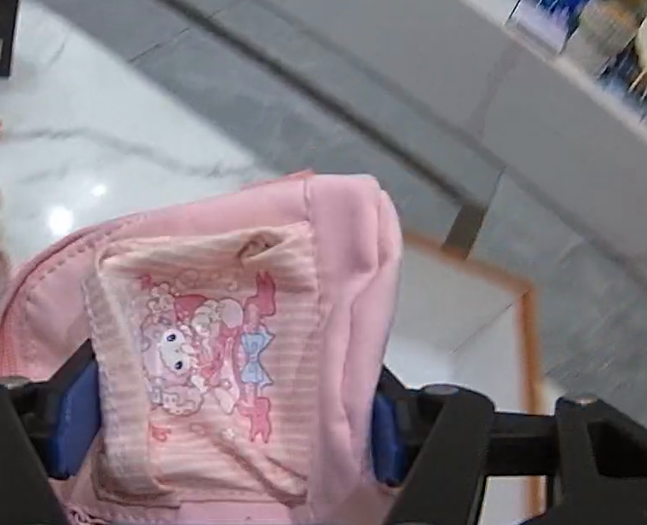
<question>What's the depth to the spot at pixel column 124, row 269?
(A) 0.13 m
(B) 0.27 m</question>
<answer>A</answer>
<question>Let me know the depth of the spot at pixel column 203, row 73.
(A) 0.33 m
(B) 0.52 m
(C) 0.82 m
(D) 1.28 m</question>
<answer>D</answer>
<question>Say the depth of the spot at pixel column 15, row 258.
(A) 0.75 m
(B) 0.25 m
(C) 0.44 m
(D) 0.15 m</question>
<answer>C</answer>
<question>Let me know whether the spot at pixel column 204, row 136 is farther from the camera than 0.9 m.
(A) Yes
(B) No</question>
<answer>B</answer>
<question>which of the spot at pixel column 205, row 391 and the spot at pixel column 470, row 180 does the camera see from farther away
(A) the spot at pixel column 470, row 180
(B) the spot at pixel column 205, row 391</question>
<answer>A</answer>
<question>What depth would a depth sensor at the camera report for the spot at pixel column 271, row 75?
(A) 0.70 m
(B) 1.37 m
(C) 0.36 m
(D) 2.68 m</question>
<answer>B</answer>
